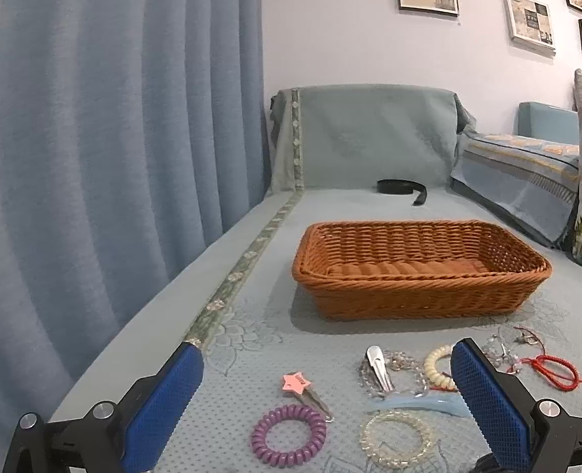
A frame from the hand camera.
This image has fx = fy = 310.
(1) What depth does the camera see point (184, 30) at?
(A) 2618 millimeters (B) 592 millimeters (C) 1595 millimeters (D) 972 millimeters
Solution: (B) 592 millimeters
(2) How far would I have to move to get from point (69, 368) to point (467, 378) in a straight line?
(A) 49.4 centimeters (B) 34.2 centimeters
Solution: (A) 49.4 centimeters
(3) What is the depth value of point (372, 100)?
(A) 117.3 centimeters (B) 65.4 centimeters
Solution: (A) 117.3 centimeters
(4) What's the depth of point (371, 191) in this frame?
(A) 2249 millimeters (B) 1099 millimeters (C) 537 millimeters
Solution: (B) 1099 millimeters
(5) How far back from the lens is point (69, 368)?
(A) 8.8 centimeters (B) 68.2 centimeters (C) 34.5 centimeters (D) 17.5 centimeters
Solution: (C) 34.5 centimeters
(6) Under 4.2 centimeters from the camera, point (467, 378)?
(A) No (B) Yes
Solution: (A) No
